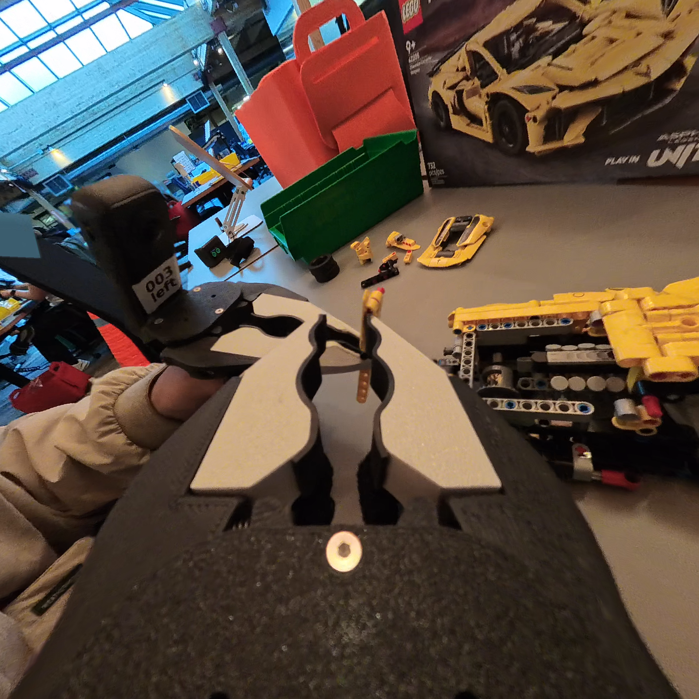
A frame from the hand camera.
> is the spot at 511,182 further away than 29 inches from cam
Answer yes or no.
no
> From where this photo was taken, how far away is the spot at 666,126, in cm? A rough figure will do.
approximately 28 centimeters
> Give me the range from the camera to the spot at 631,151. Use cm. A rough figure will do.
approximately 31 centimeters
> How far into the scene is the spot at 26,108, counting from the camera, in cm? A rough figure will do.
approximately 429 centimeters
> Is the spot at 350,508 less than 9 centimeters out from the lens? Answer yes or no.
no
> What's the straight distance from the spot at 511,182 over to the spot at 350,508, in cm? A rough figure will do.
approximately 48 centimeters
